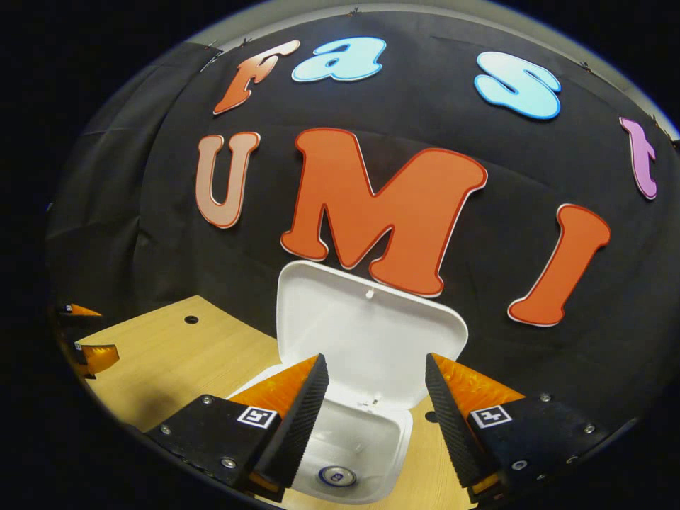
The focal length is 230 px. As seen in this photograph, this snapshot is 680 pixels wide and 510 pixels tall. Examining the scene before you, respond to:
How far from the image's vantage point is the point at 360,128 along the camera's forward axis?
0.33 metres

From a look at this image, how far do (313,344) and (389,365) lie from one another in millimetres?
84

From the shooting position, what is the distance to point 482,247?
325 mm

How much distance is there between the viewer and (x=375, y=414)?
208mm

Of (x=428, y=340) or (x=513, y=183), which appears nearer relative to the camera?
(x=428, y=340)

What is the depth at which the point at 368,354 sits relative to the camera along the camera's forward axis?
0.659 ft

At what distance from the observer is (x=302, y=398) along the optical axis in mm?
88

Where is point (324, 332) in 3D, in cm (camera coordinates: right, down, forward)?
(-1.7, 8.7, 21.4)

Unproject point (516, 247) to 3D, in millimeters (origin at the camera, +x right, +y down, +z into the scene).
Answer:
(295, -17, 297)

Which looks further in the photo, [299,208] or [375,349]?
[299,208]

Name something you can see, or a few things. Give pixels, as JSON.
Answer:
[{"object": "pop can", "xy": [338, 475]}, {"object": "white garbage bin", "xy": [374, 442]}]

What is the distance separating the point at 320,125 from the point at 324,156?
7.2 cm

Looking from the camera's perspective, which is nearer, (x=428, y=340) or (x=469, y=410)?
(x=469, y=410)

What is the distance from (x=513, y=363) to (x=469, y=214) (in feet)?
1.33

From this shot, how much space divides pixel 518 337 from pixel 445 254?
0.893 feet

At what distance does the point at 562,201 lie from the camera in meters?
0.23

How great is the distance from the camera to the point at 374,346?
195 millimetres

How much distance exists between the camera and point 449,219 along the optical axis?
327mm
